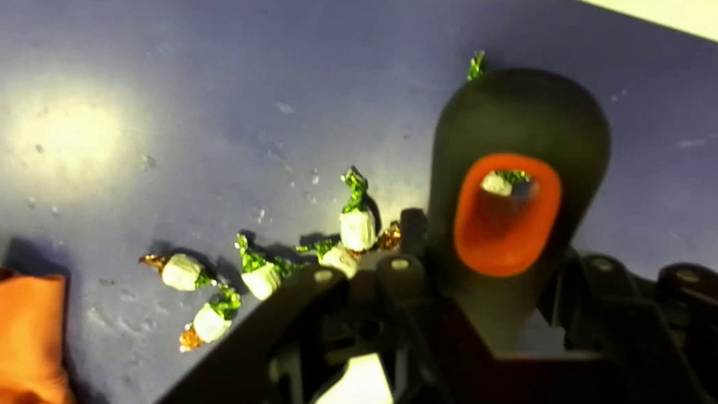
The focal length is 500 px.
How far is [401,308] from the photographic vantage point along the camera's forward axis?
0.333ft

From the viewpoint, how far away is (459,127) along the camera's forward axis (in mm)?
111

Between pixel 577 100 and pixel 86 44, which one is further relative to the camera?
pixel 86 44

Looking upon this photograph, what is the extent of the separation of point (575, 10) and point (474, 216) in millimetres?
186

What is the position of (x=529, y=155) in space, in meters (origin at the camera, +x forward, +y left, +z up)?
(0.106, -0.036, 0.010)

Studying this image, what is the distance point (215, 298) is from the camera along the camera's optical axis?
0.34 metres

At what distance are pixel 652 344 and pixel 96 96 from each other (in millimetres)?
338

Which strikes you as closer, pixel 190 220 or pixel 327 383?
pixel 327 383

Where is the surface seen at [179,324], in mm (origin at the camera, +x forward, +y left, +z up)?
(348, 121, -82)

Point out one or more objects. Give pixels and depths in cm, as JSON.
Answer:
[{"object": "orange garment", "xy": [3, 342], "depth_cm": 34.9}]

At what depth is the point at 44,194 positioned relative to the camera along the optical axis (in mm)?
352

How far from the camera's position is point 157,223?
336 mm

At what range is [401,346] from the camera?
10.1cm

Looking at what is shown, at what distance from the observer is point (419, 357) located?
0.09 metres

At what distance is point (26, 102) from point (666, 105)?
1.279 ft

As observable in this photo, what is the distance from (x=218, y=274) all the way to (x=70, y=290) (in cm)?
11.6

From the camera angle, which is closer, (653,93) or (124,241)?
(653,93)

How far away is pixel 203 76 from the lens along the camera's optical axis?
1.007ft
